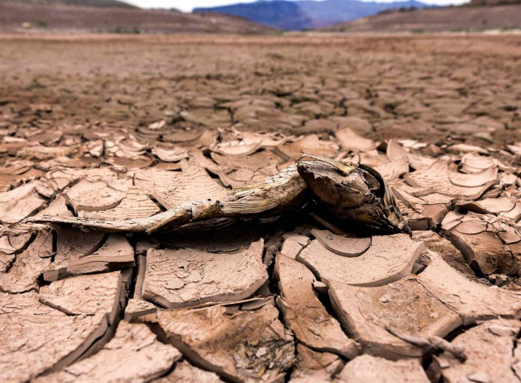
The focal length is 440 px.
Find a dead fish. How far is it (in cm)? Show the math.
Position in the image: (279, 198)
Edge pixels: (30, 219), (391, 192)
Apparent size = √((391 − 30)² + (219 − 192)²) = 362 px
Physical size ≈ 41.7 cm
Distance = focal length × physical size / apparent size = 440 × 41.7 / 362 = 50.7 cm
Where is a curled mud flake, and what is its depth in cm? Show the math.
Position in the image: (393, 314)
Edge pixels: (333, 307), (460, 323)
Apparent size = √((460 − 333)² + (323 − 307)²) = 128 px
Physical size ≈ 12.1 cm
Distance = focal length × physical size / apparent size = 440 × 12.1 / 128 = 41.6 cm
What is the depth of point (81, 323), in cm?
40.5
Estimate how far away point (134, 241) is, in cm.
50.3
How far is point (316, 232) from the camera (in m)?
0.519
